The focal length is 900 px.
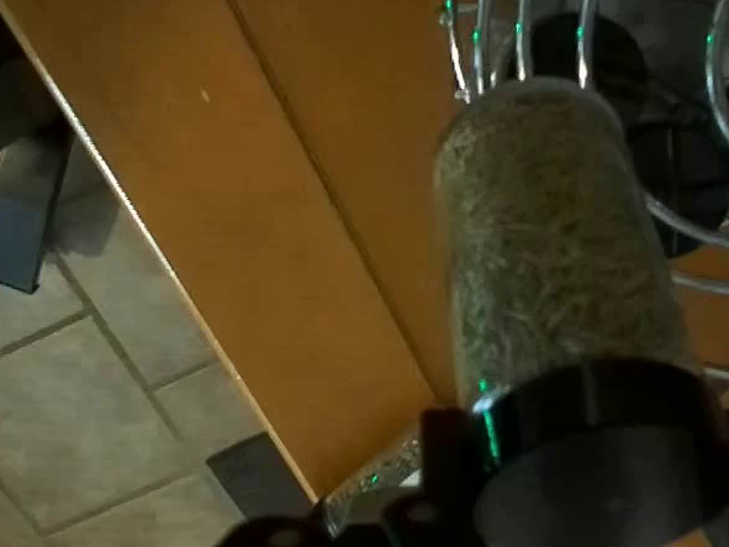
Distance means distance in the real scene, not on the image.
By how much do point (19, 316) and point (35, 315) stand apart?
0.085 feet

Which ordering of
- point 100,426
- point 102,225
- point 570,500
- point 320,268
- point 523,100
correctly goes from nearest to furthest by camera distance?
point 570,500, point 523,100, point 320,268, point 102,225, point 100,426

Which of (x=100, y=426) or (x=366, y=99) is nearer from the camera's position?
(x=366, y=99)

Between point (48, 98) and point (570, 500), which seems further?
point (48, 98)

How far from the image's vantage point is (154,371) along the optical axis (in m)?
1.470

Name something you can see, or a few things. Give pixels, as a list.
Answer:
- small clear jar (553, 241)

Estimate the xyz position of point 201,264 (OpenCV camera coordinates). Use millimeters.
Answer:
(-73, -3, 418)

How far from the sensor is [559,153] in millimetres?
174

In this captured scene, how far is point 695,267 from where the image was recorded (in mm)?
410

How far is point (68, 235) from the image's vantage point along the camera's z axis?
138.7cm

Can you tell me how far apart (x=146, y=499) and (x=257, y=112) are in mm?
1306

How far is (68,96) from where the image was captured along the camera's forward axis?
39.2 centimetres

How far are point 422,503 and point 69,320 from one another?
1.401 m

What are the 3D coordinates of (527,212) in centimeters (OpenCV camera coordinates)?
(3.0, -1.1, 16.6)

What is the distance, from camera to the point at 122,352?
4.789 feet

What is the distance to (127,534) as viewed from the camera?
159.9 centimetres

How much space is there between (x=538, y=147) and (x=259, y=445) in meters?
1.381

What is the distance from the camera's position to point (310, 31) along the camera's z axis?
38.0 centimetres
